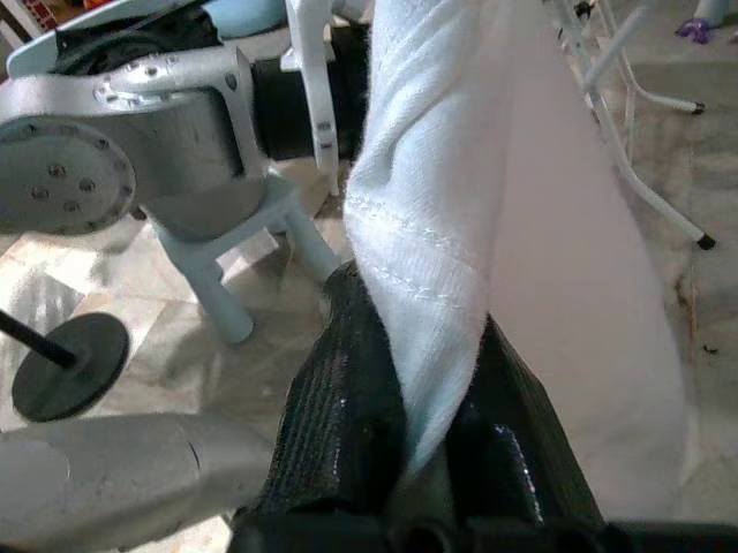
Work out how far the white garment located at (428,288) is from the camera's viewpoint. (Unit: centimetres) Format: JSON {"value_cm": 5.9}
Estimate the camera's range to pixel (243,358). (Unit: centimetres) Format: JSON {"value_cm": 102.8}
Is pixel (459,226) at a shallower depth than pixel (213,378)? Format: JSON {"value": true}
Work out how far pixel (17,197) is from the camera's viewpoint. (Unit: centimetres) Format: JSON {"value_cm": 20.3}
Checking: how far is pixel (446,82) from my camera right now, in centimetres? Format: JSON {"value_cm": 6.4}
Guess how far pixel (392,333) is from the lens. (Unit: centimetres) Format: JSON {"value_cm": 6.2}
